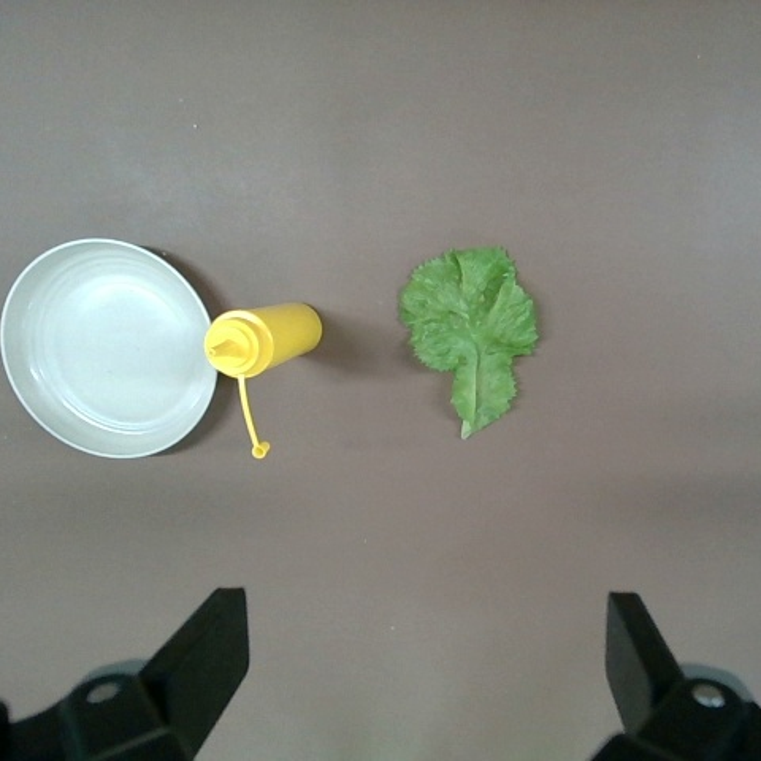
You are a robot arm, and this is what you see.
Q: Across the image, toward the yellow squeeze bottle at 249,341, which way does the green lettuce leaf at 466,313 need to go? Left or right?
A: Left
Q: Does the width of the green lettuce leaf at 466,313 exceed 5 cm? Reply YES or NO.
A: YES
